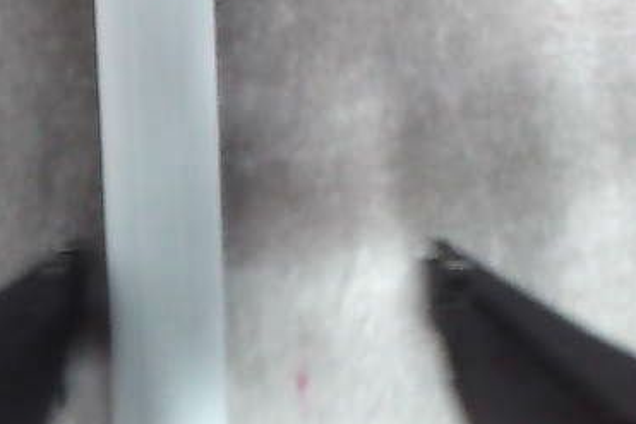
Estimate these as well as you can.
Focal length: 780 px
Query: Tell me the end-effector-frame translation to the grey handle at pixel (153, 129). (in inches)
Result: 0.6 to the left, 1.0 up, 0.1 back
